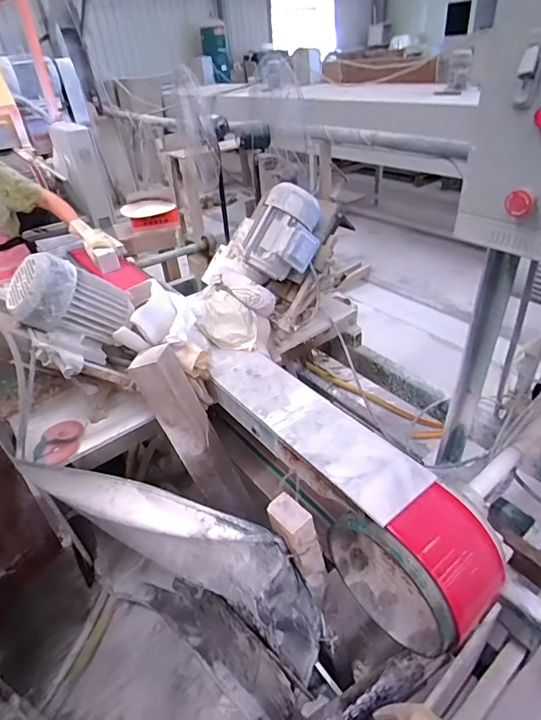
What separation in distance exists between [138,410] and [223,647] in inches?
27.67

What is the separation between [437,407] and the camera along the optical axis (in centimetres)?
137.4

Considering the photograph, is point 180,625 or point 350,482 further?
point 180,625

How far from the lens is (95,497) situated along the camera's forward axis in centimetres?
91.2

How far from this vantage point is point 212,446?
1.078m

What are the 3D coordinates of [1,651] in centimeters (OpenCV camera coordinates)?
(-75.9, 82.2, 122.2)

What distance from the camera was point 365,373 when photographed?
5.264 ft

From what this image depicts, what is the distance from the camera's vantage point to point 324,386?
188.0cm

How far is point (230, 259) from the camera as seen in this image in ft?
4.676

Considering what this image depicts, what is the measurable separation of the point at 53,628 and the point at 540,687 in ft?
4.478

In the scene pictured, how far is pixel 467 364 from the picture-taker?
110.6 centimetres

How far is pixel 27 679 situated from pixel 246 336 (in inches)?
45.30

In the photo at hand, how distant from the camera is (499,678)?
872 millimetres

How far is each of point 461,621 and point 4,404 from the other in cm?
104.8

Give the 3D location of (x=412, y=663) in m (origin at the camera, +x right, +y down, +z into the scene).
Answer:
(0.277, 0.590, 0.844)

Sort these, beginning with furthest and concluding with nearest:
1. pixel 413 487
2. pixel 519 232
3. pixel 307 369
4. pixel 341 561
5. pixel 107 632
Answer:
1. pixel 307 369
2. pixel 107 632
3. pixel 341 561
4. pixel 413 487
5. pixel 519 232

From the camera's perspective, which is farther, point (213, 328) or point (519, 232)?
point (213, 328)

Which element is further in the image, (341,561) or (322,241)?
(322,241)

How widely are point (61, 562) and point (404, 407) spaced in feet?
4.734

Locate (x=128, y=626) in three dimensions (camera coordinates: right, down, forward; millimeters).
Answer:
(-413, 777, 1265)

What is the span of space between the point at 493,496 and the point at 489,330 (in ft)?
2.073

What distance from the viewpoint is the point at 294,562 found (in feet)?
2.634

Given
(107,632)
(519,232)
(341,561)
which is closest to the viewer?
(519,232)
